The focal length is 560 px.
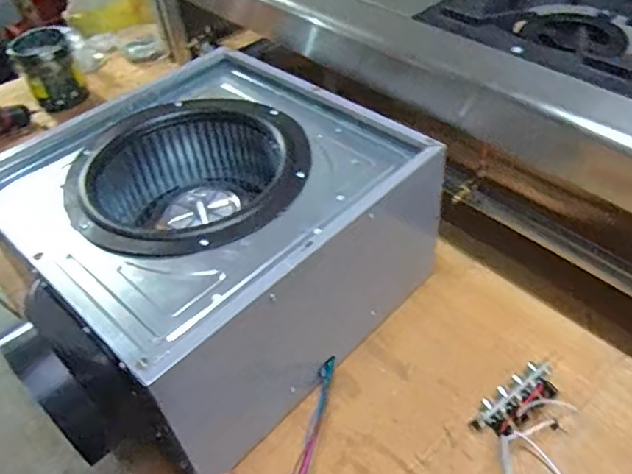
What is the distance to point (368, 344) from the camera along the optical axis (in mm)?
706

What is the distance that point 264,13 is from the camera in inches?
45.05

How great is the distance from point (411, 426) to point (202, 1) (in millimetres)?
887

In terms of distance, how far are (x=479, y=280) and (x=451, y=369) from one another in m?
0.141

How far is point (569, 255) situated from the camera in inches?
27.57

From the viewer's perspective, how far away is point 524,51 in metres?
0.608

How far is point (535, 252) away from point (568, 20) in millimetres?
309

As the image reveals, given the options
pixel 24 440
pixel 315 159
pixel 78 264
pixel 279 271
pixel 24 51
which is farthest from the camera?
pixel 24 440

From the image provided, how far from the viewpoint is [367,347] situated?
0.705m

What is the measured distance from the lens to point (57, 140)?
0.709m

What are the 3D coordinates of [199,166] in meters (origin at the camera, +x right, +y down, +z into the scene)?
(-0.169, -0.102, 0.818)

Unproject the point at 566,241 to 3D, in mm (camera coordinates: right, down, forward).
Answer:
(321, 5, 700)

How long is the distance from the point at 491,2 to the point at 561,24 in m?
0.095

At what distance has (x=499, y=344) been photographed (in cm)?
68.5

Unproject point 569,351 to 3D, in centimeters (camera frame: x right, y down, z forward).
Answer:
(30.9, 13.9, 67.1)

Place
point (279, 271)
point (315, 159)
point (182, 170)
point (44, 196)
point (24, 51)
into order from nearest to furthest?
point (279, 271) → point (315, 159) → point (44, 196) → point (182, 170) → point (24, 51)

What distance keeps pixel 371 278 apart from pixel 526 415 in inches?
9.05

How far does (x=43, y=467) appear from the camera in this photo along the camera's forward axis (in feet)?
4.730

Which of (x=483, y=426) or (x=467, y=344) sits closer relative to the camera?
(x=483, y=426)

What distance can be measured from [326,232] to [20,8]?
5.450ft

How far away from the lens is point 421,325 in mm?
714

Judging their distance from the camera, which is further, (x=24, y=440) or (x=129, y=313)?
(x=24, y=440)

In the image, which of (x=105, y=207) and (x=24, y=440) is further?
(x=24, y=440)
